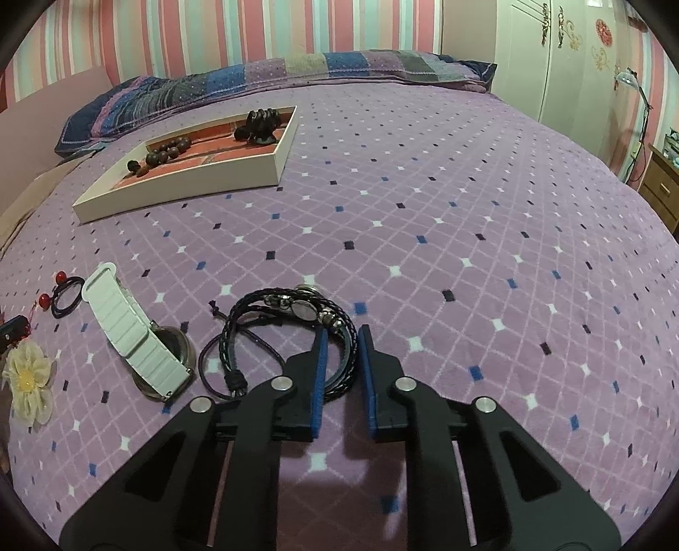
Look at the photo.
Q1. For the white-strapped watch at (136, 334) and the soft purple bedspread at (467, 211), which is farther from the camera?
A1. The soft purple bedspread

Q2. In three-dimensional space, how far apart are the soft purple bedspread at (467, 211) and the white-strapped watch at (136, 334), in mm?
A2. 255 millimetres

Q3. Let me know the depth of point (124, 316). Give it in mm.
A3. 90 millimetres

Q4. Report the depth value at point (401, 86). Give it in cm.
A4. 78.8 centimetres

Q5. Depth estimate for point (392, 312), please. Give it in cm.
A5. 14.2 centimetres

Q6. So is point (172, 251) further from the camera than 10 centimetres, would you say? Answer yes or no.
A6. Yes

